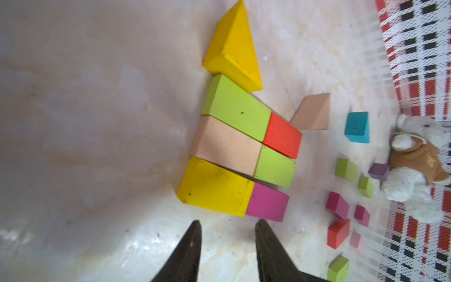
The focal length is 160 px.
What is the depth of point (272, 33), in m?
0.16
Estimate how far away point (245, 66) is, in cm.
10.8
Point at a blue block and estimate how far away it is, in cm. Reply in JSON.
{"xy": [357, 122], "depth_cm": 27.8}
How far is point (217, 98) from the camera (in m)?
0.11
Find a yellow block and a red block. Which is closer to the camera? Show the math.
Yellow block: at (212, 188), depth ≈ 11.7 cm
Red block: at (282, 138), depth ≈ 16.1 cm
Comparison: 11.7 < 16.1
Closer: yellow block
